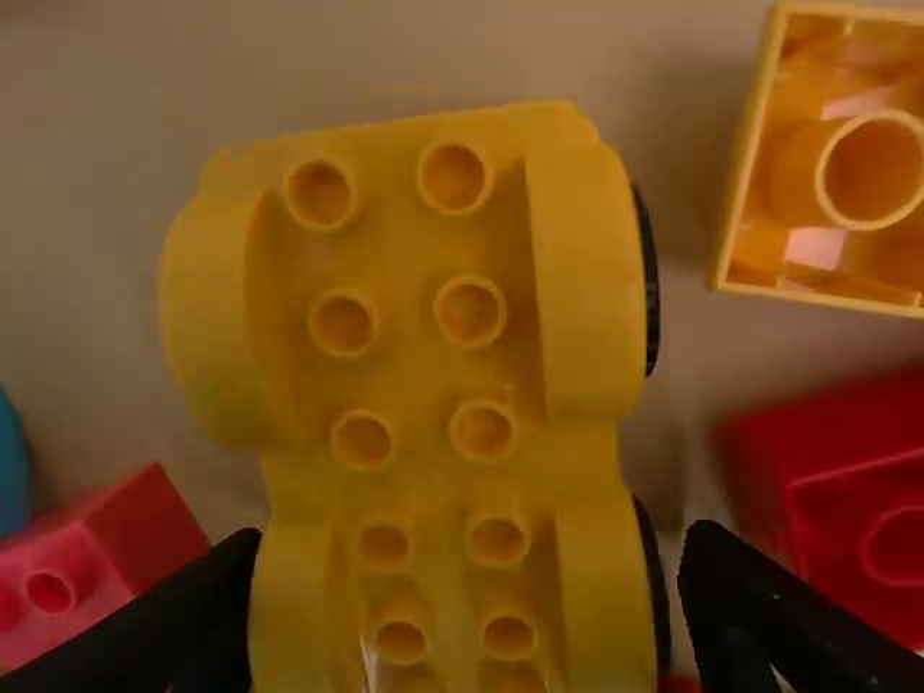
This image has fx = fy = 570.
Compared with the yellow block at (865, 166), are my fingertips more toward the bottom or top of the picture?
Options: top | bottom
bottom
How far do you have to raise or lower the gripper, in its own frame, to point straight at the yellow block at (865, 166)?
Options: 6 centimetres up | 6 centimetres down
6 centimetres up
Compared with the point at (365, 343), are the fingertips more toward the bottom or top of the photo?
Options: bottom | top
bottom
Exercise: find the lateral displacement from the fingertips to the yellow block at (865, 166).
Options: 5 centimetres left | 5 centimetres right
5 centimetres right
